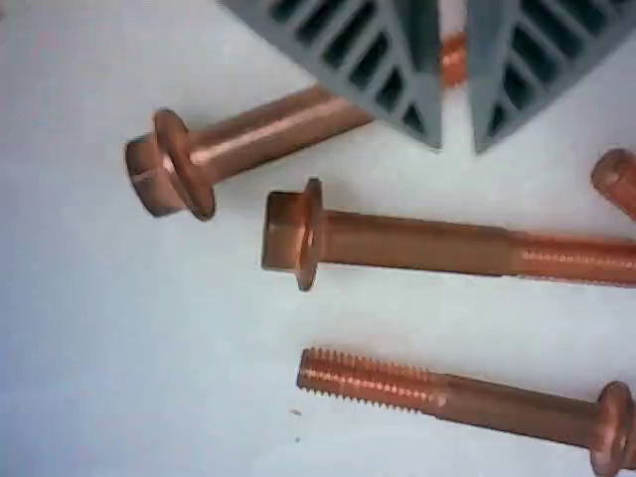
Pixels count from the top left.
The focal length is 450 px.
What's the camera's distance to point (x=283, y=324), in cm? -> Looks like 17.3 centimeters.
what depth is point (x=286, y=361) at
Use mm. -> The depth is 168 millimeters.
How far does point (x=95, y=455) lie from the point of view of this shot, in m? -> Roughly 0.155 meters from the viewpoint.
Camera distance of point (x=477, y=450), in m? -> It's about 0.155 meters away.
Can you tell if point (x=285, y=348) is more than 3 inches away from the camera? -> Yes
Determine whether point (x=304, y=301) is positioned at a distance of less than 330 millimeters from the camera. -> Yes
